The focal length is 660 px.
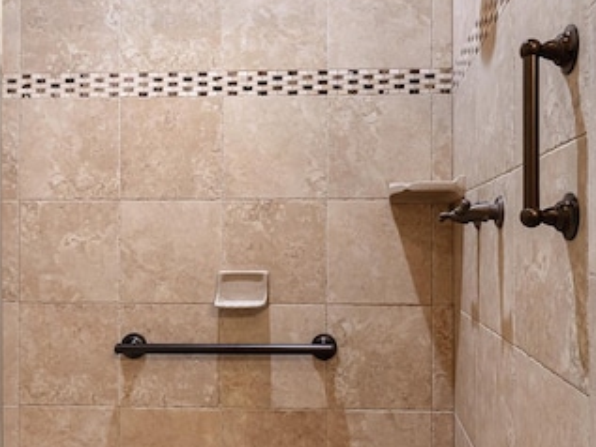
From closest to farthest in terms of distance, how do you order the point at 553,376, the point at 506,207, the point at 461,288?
the point at 553,376, the point at 506,207, the point at 461,288

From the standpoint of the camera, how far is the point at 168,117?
206 centimetres

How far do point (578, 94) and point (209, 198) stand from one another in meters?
1.37

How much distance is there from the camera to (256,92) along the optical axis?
2028 millimetres

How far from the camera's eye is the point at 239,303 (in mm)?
1992

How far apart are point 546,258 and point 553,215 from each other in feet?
0.45

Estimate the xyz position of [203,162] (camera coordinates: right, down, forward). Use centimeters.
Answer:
(-28, -19, 205)

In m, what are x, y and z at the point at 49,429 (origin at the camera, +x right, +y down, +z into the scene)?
(-0.77, 0.64, 2.11)

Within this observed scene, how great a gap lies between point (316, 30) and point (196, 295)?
2.91 feet

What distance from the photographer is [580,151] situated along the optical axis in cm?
82

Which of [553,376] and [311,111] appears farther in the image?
[311,111]

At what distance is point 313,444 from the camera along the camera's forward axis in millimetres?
2005

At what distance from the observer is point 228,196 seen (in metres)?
2.04

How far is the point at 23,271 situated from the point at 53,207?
0.73ft

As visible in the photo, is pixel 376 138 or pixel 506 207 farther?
pixel 376 138

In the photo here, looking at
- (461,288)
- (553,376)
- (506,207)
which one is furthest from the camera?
(461,288)

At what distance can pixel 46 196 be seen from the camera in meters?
2.11

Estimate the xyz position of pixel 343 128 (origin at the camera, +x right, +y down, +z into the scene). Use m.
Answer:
(0.14, -0.29, 2.00)

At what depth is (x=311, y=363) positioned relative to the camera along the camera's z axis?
201 cm

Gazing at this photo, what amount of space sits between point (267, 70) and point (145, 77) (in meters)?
0.38

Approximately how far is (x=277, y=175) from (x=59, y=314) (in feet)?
2.64

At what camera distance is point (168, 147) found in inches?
81.1

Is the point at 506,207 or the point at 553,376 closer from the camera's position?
the point at 553,376
